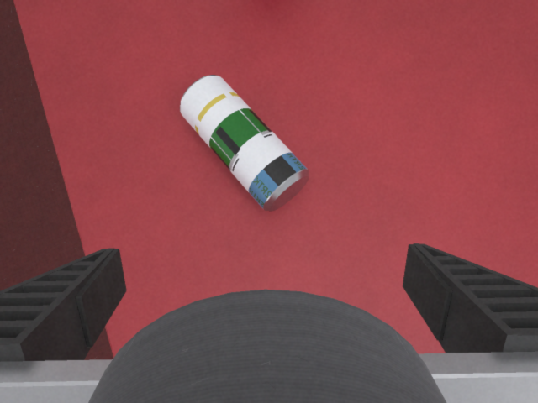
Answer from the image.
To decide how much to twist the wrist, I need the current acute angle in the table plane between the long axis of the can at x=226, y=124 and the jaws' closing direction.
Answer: 51 degrees
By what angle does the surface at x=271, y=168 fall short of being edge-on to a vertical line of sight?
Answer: 85 degrees
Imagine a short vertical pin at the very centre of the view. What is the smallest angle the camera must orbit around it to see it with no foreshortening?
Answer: 73 degrees
